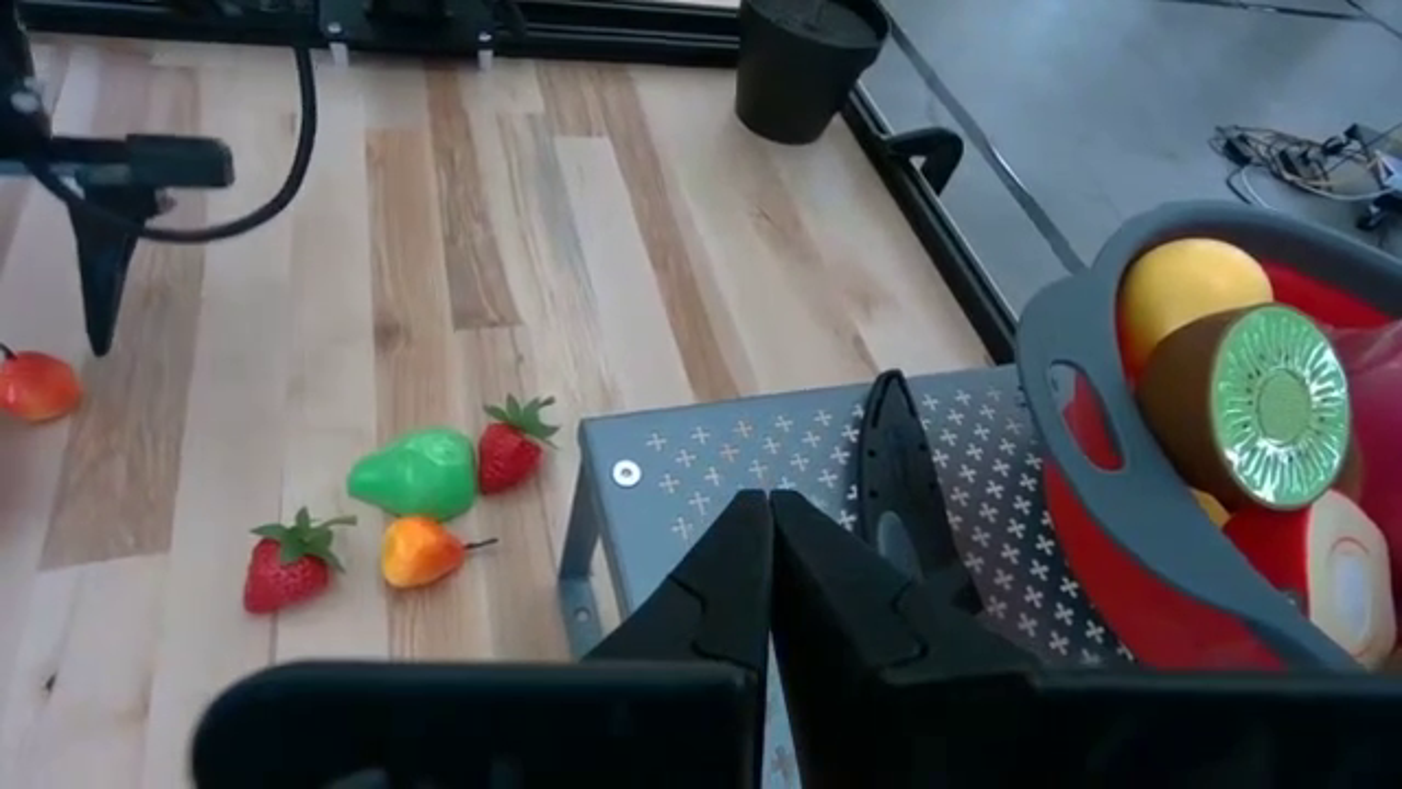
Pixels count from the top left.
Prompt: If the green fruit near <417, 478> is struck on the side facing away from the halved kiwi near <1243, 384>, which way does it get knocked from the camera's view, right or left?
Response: Right.

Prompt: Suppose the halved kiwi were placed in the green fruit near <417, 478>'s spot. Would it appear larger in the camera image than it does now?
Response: No.

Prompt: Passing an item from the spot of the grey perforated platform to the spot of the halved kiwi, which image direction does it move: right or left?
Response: Right.

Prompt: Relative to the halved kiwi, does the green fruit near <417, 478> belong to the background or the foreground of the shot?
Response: The background.

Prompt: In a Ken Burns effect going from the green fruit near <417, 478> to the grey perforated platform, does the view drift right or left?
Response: Right.

